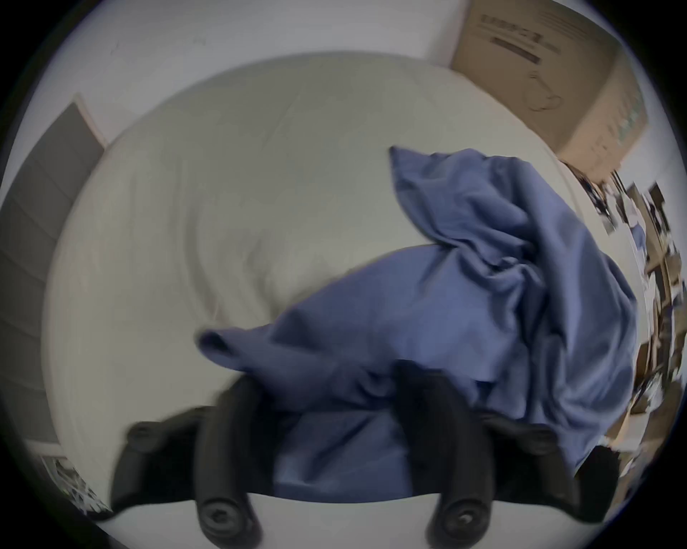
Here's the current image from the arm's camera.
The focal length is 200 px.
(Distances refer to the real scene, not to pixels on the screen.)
line length the spot at pixel 403,238 to the spot at pixel 374,327	62 millimetres
lens-to-spot at pixel 222,128 distance	188 millimetres
Euclidean distance the spot at pixel 315,340 to the spot at pixel 222,128	282 millimetres
the spot at pixel 494,241 behind the spot at pixel 374,327 (depth)	26 millimetres
the spot at pixel 425,179 depth (from camera)	173 millimetres
line length the spot at pixel 425,179 to the spot at pixel 351,345	164 millimetres
estimated depth of the spot at pixel 315,340	119 millimetres
the spot at pixel 351,345 depth	118 millimetres
